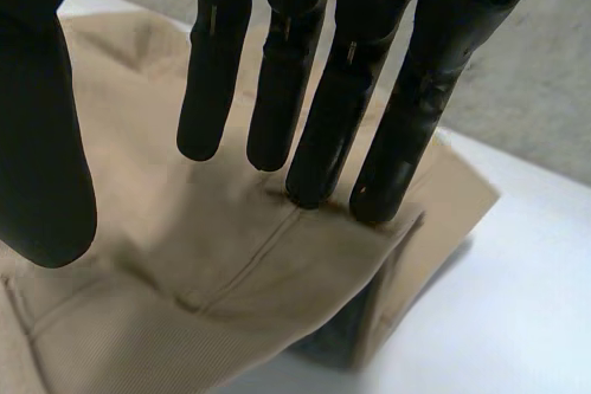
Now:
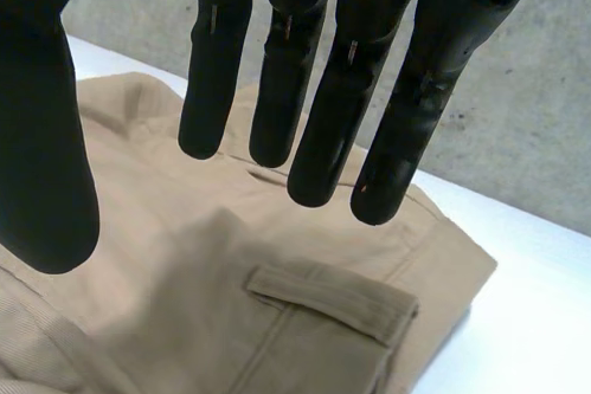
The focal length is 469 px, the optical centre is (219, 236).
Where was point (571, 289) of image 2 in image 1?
[571, 232]
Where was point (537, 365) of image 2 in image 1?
[533, 292]
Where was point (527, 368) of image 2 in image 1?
[524, 294]
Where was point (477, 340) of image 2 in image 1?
[477, 269]
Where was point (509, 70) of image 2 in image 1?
[523, 17]
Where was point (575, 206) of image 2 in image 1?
[581, 158]
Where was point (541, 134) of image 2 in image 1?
[552, 84]
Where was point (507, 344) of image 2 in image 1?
[505, 274]
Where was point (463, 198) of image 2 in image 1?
[469, 148]
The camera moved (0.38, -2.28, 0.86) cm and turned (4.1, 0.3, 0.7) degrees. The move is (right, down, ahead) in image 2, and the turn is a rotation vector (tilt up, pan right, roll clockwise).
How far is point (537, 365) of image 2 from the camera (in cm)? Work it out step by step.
In image 1: (533, 292)
Lens distortion: small
With the camera's turn undone = (533, 292) rotated by (-4.1, -0.3, -0.7) degrees = (534, 322)
Parallax in y = 322 − 365 = -43 px
Pixels from centre = 322 − 236 = 86 px
Depth = (focal length × move down − pixels from centre × move ahead) ÷ parallax = (469 × (-2.28) − 86 × 0.86) ÷ (-43) = (-1069.32 − 73.96) ÷ (-43) = -1143.28 ÷ (-43) = 26.6 cm
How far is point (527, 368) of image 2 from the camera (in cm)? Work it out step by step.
In image 1: (524, 294)
Lens distortion: small
With the camera's turn undone = (524, 294) rotated by (-4.1, -0.3, -0.7) degrees = (525, 324)
Parallax in y = 324 − 368 = -44 px
Pixels from centre = 324 − 236 = 88 px
Depth = (focal length × move down − pixels from centre × move ahead) ÷ parallax = (469 × (-2.28) − 88 × 0.86) ÷ (-44) = (-1069.32 − 75.68) ÷ (-44) = -1145 ÷ (-44) = 26.0 cm
